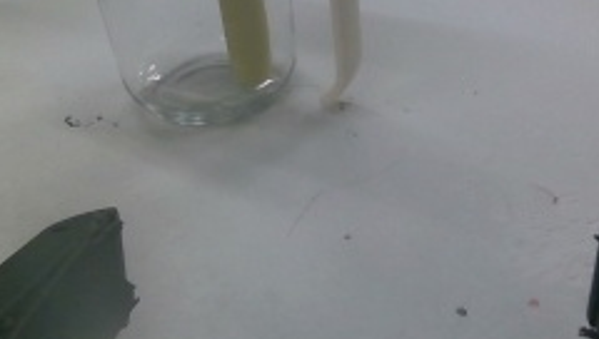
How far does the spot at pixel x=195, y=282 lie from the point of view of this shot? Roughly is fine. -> 17 centimetres
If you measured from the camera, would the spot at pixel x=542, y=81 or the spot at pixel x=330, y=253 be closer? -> the spot at pixel x=330, y=253
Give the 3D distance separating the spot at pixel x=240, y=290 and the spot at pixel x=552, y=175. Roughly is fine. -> 12 centimetres
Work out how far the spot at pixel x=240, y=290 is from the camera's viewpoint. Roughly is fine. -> 17 centimetres
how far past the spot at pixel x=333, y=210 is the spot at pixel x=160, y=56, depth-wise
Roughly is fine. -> 3 centimetres
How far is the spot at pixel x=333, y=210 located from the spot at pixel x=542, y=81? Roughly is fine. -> 13 centimetres
